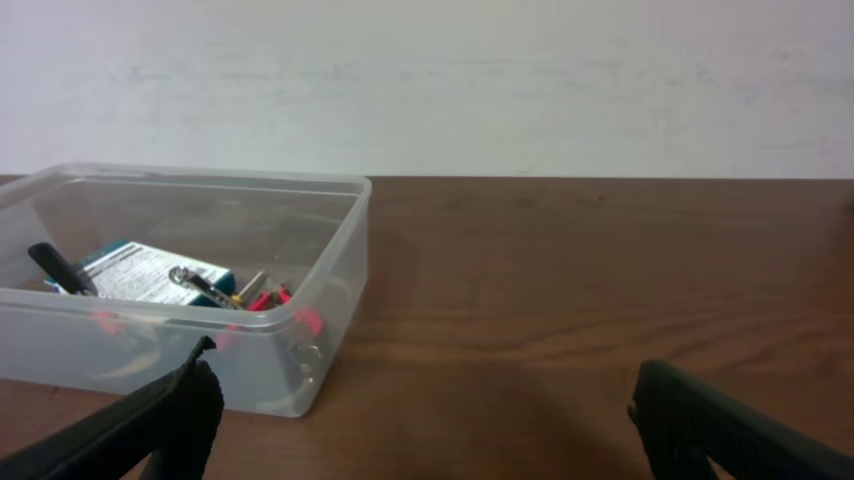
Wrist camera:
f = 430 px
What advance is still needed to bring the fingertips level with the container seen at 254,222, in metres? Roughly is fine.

0.31 m

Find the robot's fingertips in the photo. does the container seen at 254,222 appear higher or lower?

higher

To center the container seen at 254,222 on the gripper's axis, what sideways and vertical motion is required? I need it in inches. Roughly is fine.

6 in left, 3 in down

